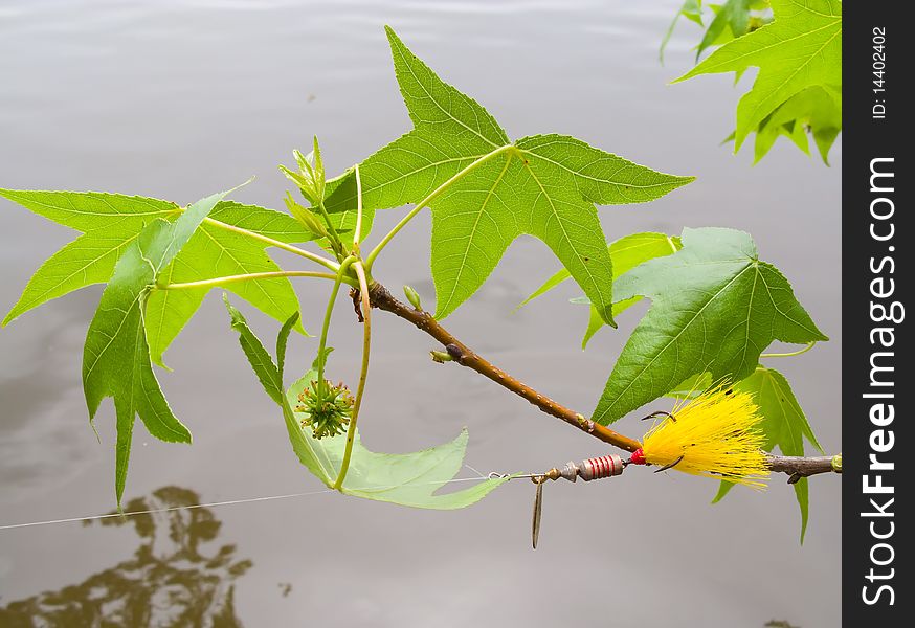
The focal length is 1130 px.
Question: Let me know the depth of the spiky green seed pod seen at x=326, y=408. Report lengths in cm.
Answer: It's about 36.2 centimeters away.

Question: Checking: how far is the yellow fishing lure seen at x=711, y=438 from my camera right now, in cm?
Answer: Looks like 37.5 centimeters.

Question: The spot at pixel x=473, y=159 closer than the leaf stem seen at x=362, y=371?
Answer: no

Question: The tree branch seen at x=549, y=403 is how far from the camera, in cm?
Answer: It's roughly 36.5 centimeters from the lens.

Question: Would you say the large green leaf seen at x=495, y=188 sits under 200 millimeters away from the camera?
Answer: no

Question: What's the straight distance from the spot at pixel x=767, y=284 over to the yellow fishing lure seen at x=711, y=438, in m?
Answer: About 0.061 meters apart.

